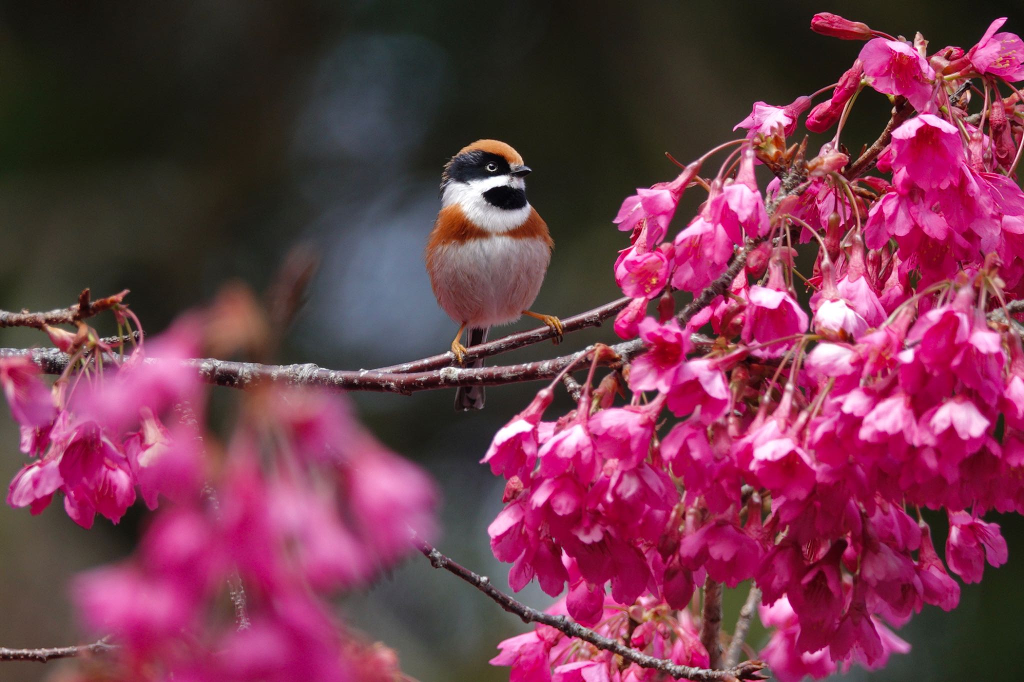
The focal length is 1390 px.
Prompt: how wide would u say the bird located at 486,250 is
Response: roughly 4.0 cm

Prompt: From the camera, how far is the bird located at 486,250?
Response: 44.9 cm or so.

